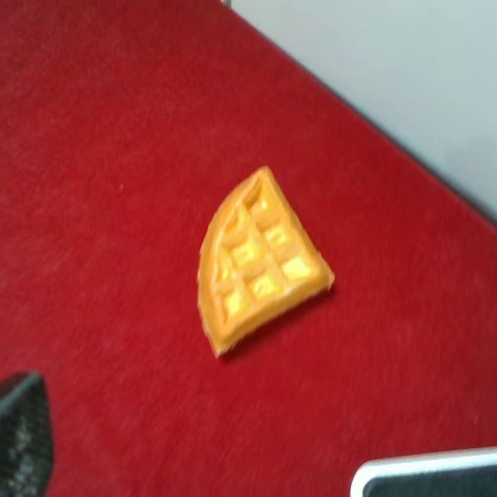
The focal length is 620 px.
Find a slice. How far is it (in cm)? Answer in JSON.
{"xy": [262, 266], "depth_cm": 36.6}
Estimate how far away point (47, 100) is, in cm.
39.6
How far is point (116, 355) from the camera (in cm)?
37.6
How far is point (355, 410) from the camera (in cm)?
39.3
